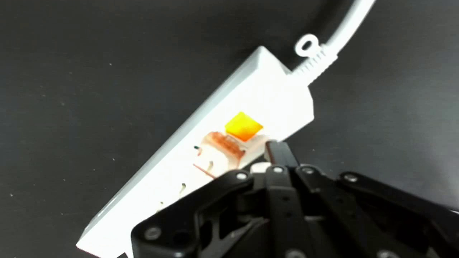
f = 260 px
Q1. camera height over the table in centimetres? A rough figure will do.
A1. 18 cm.

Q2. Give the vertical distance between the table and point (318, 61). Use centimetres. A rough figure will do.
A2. 2 cm.

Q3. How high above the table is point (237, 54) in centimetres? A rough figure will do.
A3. 0 cm.

